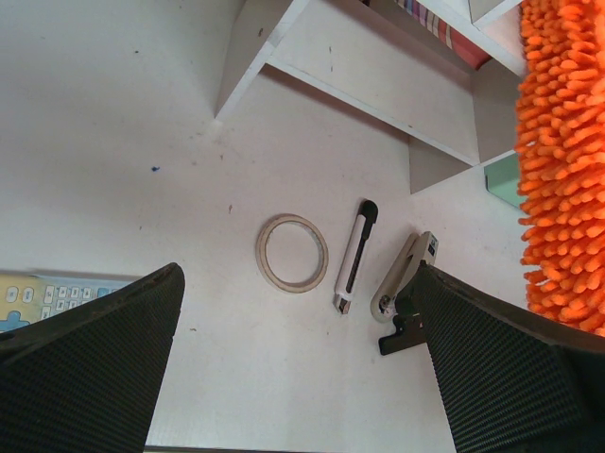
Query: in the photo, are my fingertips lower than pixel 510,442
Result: No.
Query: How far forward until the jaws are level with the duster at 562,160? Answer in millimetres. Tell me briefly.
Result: The approach-axis offset between the TCP and the duster at 562,160 is 143 mm.
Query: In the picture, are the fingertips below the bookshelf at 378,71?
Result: Yes.
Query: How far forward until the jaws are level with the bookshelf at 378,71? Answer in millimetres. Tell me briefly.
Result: The approach-axis offset between the TCP and the bookshelf at 378,71 is 321 mm.
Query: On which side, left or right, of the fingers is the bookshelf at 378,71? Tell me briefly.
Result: Aligning the TCP with the bookshelf at 378,71 requires a shift to the right.
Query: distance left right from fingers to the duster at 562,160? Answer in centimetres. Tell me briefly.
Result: Taken left-right from the claw, the duster at 562,160 is located 20.8 cm right.
